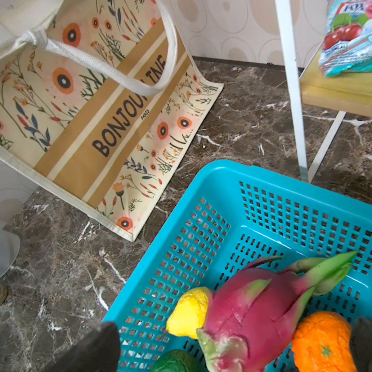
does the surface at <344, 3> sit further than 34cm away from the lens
No

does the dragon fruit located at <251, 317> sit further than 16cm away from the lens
Yes

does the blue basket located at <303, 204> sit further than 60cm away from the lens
No

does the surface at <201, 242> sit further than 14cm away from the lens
Yes

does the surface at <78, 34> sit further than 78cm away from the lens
No

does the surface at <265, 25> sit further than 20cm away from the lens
Yes

